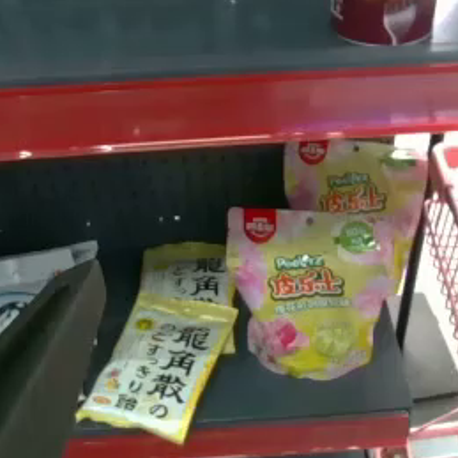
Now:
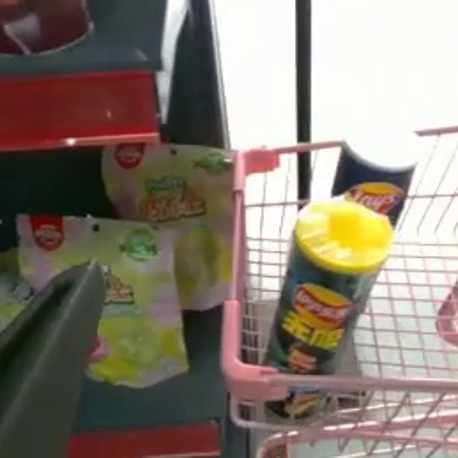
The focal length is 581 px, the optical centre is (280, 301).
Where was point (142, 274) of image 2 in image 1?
[355, 267]
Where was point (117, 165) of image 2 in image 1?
[301, 161]
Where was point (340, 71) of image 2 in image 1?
hidden
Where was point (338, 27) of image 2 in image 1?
hidden
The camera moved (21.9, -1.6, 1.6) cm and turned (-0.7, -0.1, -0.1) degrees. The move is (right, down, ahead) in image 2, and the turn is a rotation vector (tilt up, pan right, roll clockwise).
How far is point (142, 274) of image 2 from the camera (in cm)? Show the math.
Same point in image 1: (355, 267)
Lens distortion: small
Without the rotation = (355, 267) rotated by (0.7, 0.1, 0.1) degrees = (356, 260)
Shift in x = 356 - 142 = 214 px
Pixels from centre = 356 - 280 = 76 px
Depth = (focal length · move right - pixels from centre · move ahead) / shift = (581 · 21.9 - 76 · 1.6) / 214 = (12723.9 - 121.6) / 214 = 12602.3 / 214 = 58.9 cm
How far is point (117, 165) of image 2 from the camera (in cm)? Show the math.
Same point in image 1: (301, 161)
Lens distortion: small
Without the rotation = (301, 161) rotated by (0.7, 0.1, 0.1) degrees = (302, 153)
Shift in x = 302 - 117 = 185 px
Pixels from centre = 302 - 280 = 22 px
Depth = (focal length · move right - pixels from centre · move ahead) / shift = (581 · 21.9 - 22 · 1.6) / 185 = (12723.9 - 35.2) / 185 = 12688.7 / 185 = 68.6 cm
